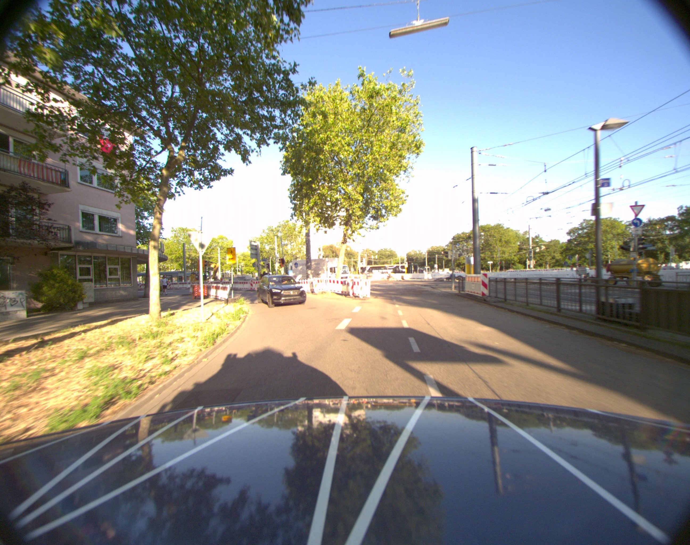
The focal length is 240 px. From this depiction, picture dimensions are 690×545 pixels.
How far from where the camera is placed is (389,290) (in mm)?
19652

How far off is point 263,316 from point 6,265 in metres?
12.6

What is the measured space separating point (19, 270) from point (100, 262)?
3449 mm

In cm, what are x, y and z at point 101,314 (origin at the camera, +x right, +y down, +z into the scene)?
(-1129, 179, 1118)

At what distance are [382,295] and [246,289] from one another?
61.1ft

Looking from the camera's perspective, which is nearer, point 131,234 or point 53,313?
point 53,313

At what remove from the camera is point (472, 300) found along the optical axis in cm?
1129

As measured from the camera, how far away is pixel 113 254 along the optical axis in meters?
14.2

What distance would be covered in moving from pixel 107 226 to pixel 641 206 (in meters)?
33.5

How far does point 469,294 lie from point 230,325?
10948mm

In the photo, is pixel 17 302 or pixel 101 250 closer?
pixel 17 302

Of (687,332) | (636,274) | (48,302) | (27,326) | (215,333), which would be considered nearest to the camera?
(687,332)

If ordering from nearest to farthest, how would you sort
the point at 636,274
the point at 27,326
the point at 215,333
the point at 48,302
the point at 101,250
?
1. the point at 215,333
2. the point at 27,326
3. the point at 48,302
4. the point at 101,250
5. the point at 636,274

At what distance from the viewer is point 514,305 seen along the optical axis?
29.4 feet

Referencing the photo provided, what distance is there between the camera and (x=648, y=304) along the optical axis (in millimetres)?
4349

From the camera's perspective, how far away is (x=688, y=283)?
15215 millimetres

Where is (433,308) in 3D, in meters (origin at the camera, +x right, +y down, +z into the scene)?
(3.61, 1.37, 10.05)

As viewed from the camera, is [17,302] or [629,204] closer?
[17,302]

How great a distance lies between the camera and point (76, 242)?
44.3 feet

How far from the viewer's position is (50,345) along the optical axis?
19.0 feet

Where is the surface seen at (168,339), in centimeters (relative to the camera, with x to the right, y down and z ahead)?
(-455, 165, 618)

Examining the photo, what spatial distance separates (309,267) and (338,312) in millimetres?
18042

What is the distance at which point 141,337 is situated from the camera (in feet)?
18.9
